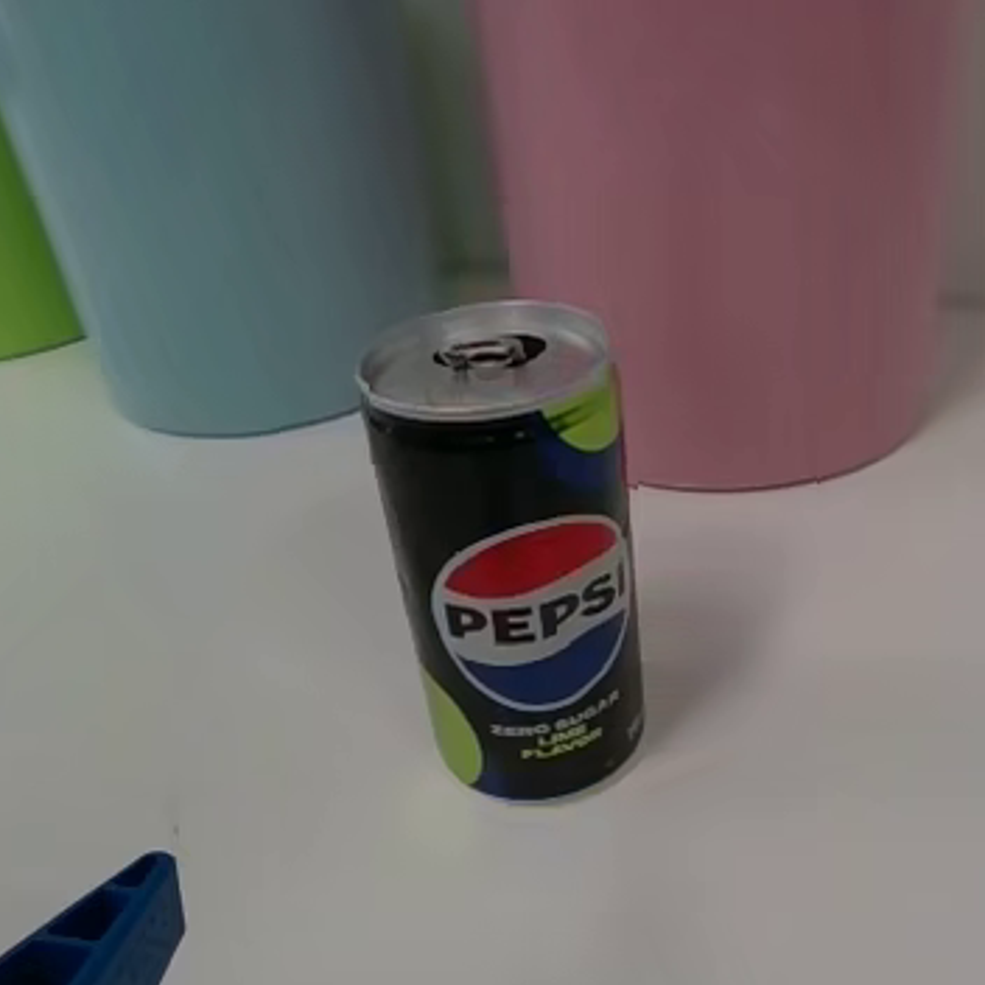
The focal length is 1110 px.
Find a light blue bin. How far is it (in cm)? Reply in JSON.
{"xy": [186, 9], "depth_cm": 34.6}
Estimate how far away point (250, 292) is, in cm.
40.0
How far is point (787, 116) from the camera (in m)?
0.30
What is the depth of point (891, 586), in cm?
31.3
